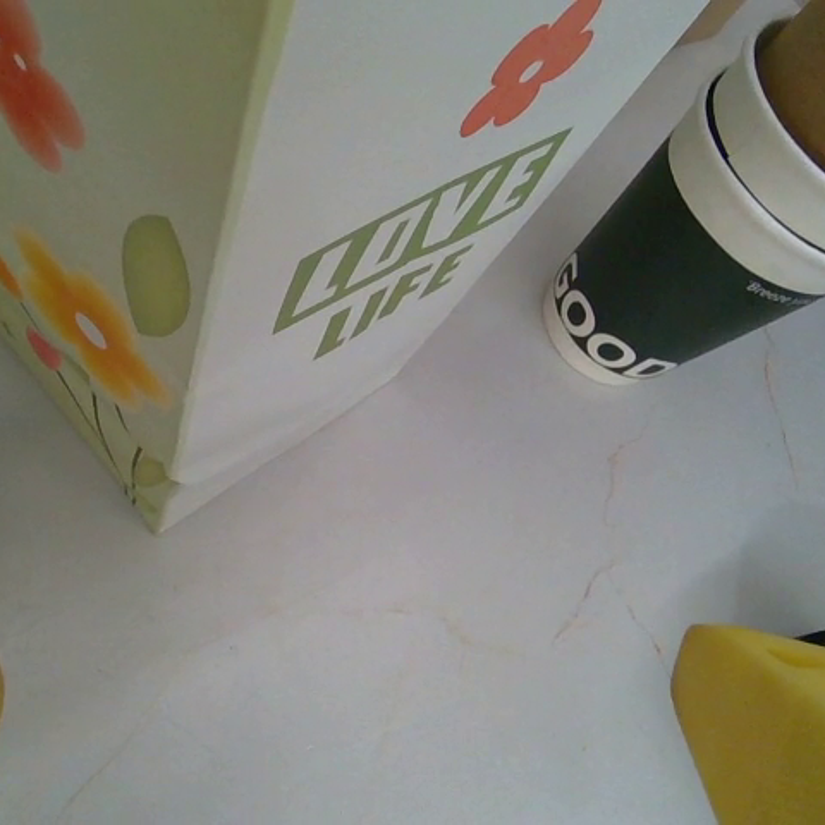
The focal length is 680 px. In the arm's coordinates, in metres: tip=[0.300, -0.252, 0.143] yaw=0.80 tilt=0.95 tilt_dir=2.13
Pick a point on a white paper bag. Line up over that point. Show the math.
White paper bag: at (461, 208)
Spot straight below the gripper: (202, 709)
Offset right in the image ≈ 0.025 m
Offset up in the image ≈ 0.083 m
Image right, in the arm's axes = (cos(yaw), sin(yaw)) = (cos(0.80), sin(0.80)) = (0.697, 0.717)
Image up, in the arm's axes = (-sin(yaw), cos(yaw)) = (-0.717, 0.697)
Move = offset right × image right + offset up × image up = 0.025 × (0.697, 0.717) + 0.083 × (-0.717, 0.697) = (-0.042, 0.076) m
New position = tip + move = (0.300, -0.252) + (-0.042, 0.076) = (0.258, -0.176) m
Distance to move = √((-0.042)² + 0.076²) = 0.087 m
Lined up to begin with (within 0.02 m)? 0.087 ≥ 0.02, so no
